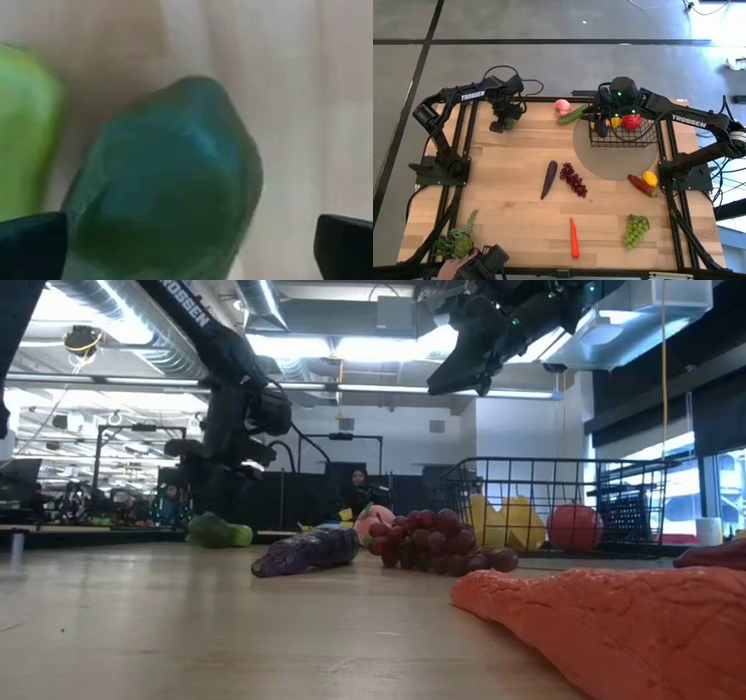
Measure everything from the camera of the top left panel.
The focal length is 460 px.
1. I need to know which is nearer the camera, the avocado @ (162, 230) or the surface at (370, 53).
the avocado @ (162, 230)
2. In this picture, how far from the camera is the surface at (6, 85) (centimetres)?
approx. 11.0 centimetres
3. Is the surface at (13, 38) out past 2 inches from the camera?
yes
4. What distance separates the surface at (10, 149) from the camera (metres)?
approx. 0.111 metres
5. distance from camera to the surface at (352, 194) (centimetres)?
approx. 16.4 centimetres
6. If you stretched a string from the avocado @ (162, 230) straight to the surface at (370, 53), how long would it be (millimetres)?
approx. 87 millimetres
